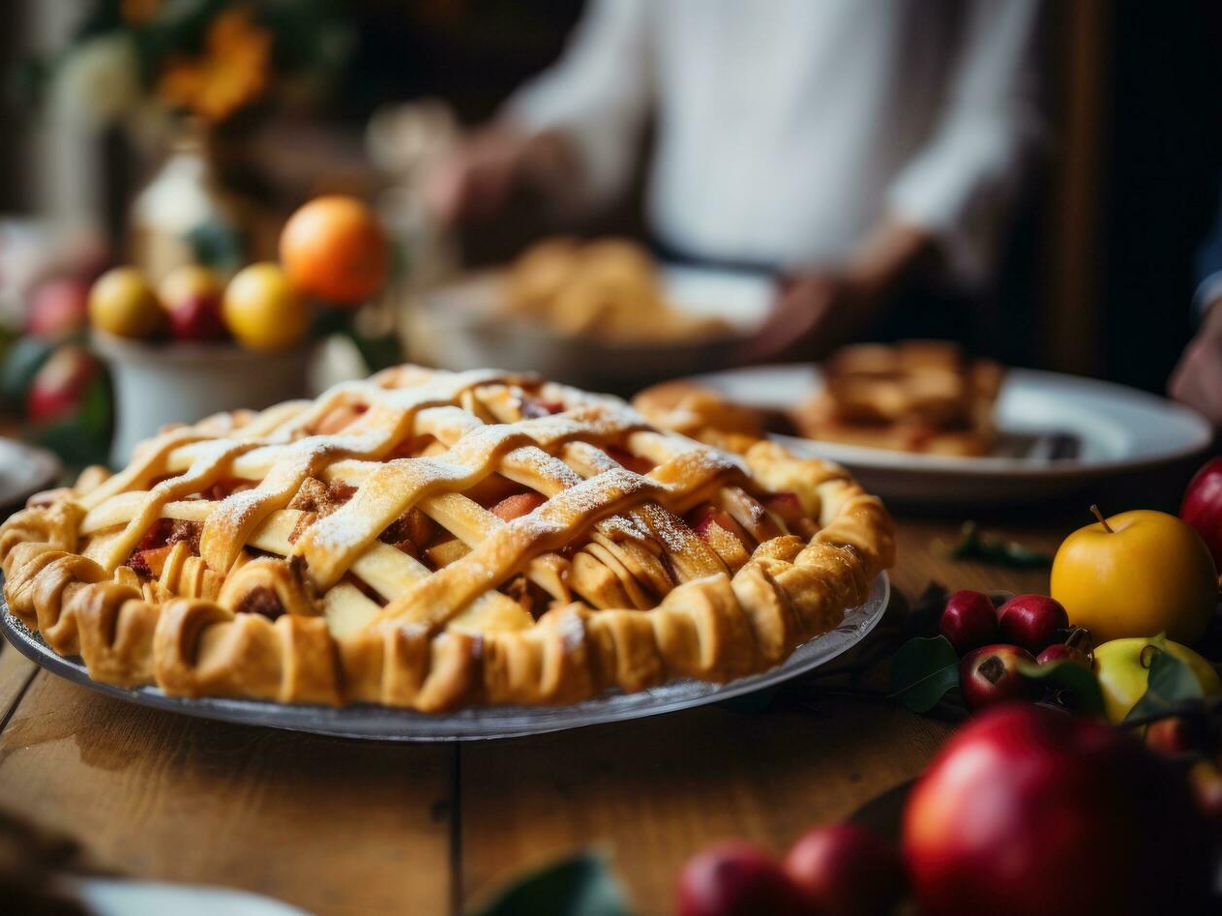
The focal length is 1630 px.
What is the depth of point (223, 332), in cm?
92.1
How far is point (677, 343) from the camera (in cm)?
108.1
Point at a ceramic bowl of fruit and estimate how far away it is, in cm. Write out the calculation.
Location: (229, 322)
Opposite edges: (113, 388), (383, 237)
Size in the image = √((383 - 113)² + (388 - 237)²) = 309 px
Real size ≈ 17.3 cm
Depth = focal length × real size / size in the image = 1630 × 17.3 / 309 = 91.3 cm
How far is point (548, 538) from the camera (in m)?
0.589
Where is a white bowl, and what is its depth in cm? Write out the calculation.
Location: (191, 382)
Opposite edges: (114, 394), (308, 368)
Size in the image = √((308 - 114)² + (394 - 368)²) = 196 px
Real size ≈ 10.9 cm
Depth = focal length × real size / size in the image = 1630 × 10.9 / 196 = 90.6 cm
